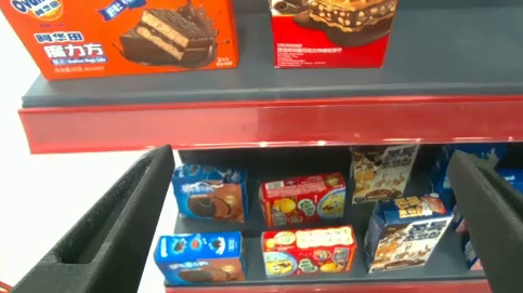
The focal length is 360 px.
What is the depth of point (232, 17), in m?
0.29
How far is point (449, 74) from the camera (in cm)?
30.8
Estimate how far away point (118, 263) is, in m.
0.09
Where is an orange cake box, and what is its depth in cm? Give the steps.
Position in the image: (114, 25)
Endpoints: (15, 30), (234, 30)
Size in pixels = 234 - 15 = 219 px
Real size ≈ 17.2 cm
Distance = focal length * real size / size in pixels = 360 * 17.2 / 219 = 28.3 cm
